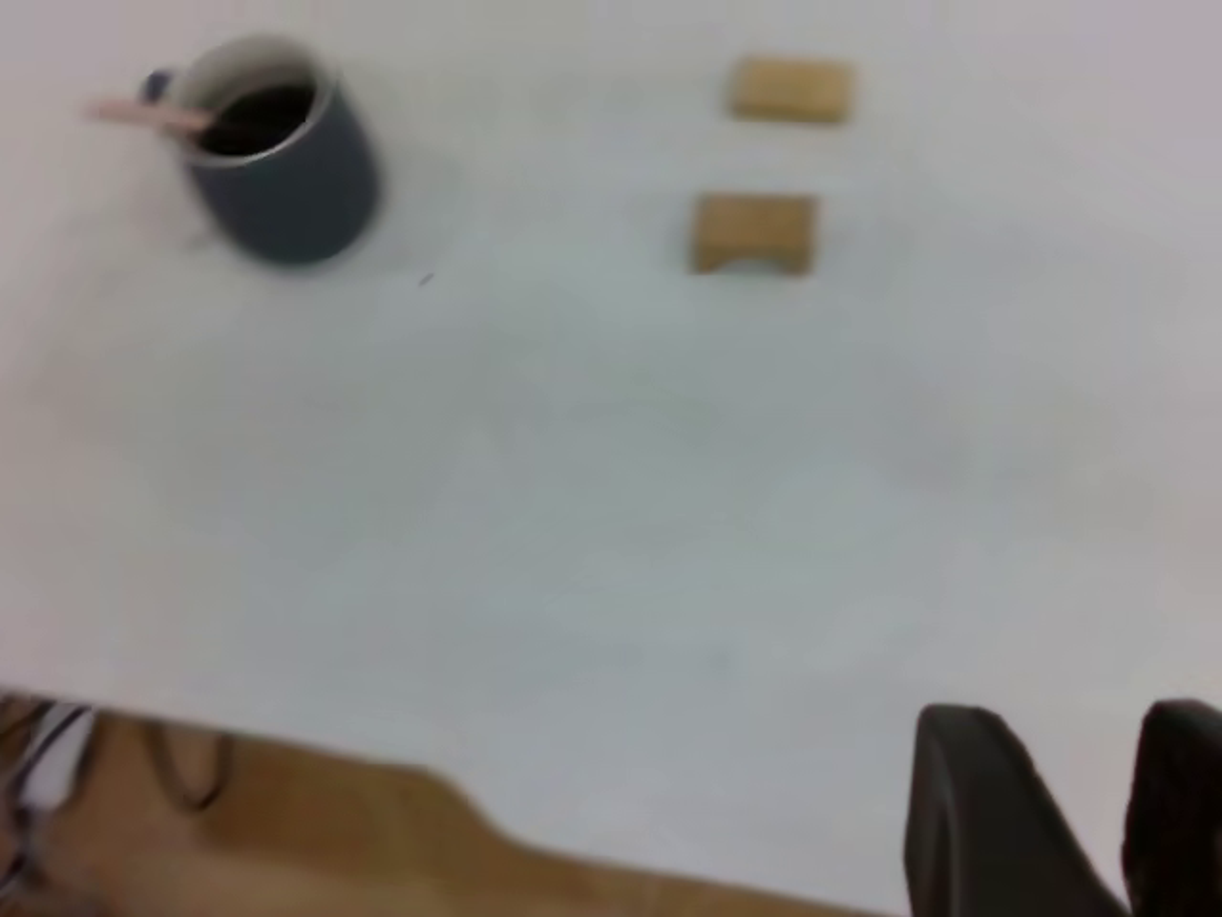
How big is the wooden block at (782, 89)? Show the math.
Real span ≈ 6.0 cm
Opposite edges: (734, 87), (850, 93)
Span in pixels = √((850 - 734)² + (93 - 87)²) = 116 px
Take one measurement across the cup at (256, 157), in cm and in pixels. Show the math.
Real span ≈ 8.2 cm
Opposite edges: (198, 190), (348, 105)
Span in pixels = √((348 - 198)² + (190 - 105)²) = 172 px
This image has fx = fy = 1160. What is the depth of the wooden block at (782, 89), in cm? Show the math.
Depth = focal length · real span / span in pixels = 1160 · 6.0 / 116 = 60.0 cm
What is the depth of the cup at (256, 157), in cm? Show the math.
Depth = focal length · real span / span in pixels = 1160 · 8.2 / 172 = 55.3 cm
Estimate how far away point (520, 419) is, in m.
0.565
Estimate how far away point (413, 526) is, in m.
0.549
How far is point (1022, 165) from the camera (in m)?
0.592
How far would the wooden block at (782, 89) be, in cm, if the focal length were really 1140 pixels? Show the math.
Depth = focal length · real span / span in pixels = 1140 · 6.0 / 116 = 59.0 cm
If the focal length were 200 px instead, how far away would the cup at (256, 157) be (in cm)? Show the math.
Depth = focal length · real span / span in pixels = 200 · 8.2 / 172 = 9.5 cm
